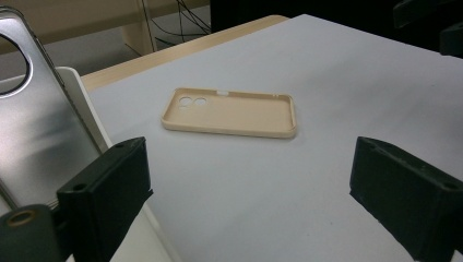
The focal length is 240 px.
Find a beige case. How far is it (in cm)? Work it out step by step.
Pixel: (203, 110)
Opposite edges: (166, 108), (294, 117)
Span in the image = √((294 − 166)² + (117 − 108)²) = 128 px
Real span ≈ 17.0 cm
Depth = focal length × real span / span in the image = 240 × 17.0 / 128 = 31.9 cm
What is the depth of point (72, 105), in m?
0.220
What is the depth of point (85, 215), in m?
0.061
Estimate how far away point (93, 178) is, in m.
0.065
